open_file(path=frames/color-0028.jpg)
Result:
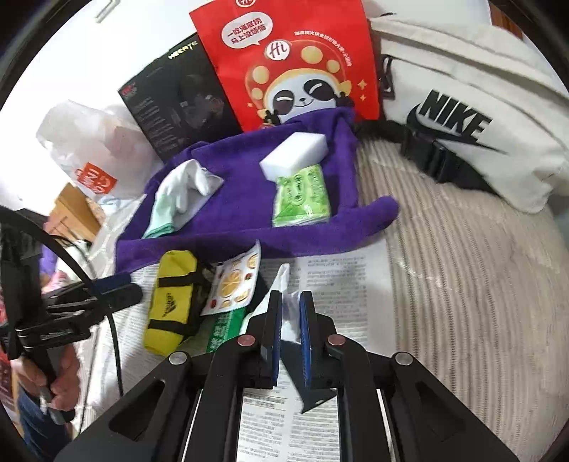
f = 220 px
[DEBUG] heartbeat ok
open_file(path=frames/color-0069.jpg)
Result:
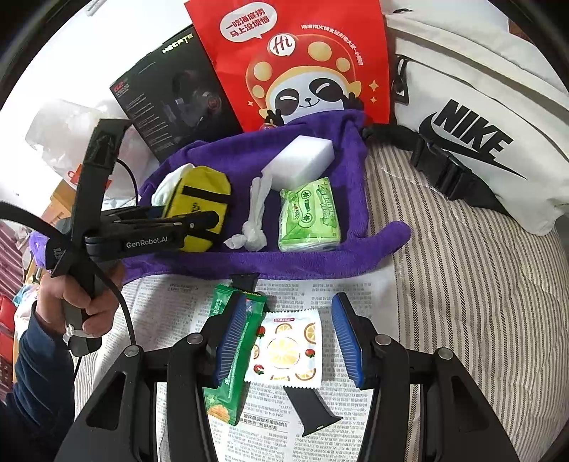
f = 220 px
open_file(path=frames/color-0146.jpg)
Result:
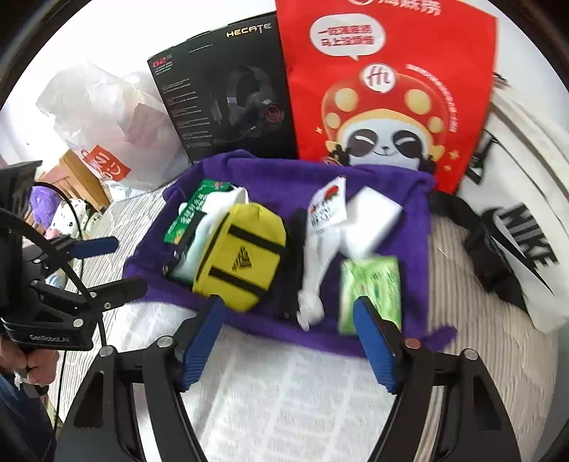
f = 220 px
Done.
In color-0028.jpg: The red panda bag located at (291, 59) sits 8.8 inches from the camera.
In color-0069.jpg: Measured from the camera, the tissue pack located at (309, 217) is 7.2 inches away.
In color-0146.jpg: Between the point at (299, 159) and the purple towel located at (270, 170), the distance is 1.7 inches.
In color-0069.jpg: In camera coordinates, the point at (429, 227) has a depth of 7.3 inches.
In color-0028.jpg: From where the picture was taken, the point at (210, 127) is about 13.2 inches away.
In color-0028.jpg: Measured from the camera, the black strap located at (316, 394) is 5.1 inches away.
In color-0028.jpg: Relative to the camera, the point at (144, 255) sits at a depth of 10.0 inches.
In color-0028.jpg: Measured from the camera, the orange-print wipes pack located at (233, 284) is 7.0 inches away.
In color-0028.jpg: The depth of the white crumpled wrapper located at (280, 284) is 7.0 inches.
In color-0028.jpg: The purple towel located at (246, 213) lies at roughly 10.1 inches from the camera.
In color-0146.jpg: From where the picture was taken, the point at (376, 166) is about 9.5 inches away.
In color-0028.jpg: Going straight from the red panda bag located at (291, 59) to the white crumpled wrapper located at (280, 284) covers 11.3 inches.
